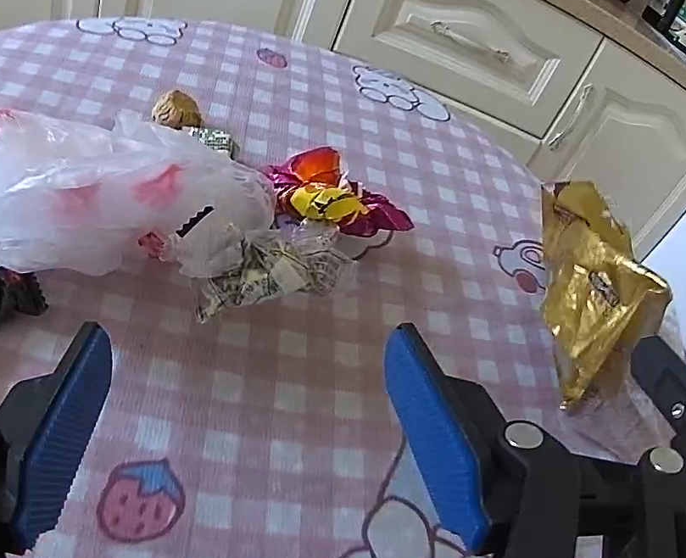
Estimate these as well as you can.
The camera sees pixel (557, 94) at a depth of 31.6 inches.
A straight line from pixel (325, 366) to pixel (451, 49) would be 27.7 inches long.
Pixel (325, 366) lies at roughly 8.5 inches from the camera.
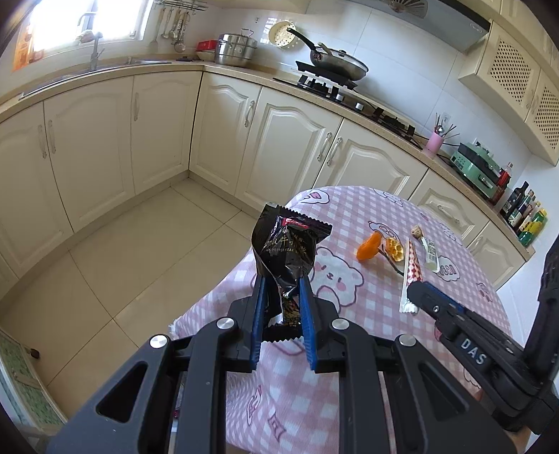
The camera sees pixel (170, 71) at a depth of 30.3 inches.
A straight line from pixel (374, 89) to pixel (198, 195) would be 52.0 inches long.
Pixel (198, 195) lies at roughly 52.7 inches from the camera.
